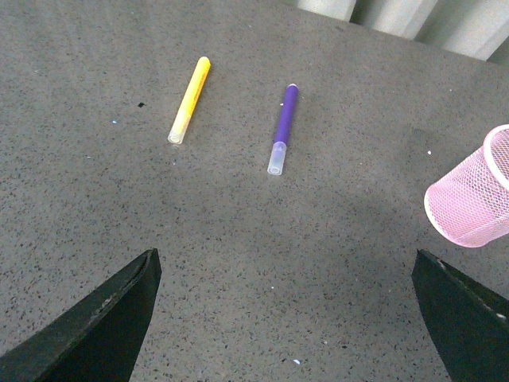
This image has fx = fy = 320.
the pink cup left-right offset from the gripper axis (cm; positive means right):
18.7
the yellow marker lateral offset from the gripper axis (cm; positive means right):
-8.5
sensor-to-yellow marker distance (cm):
35.6
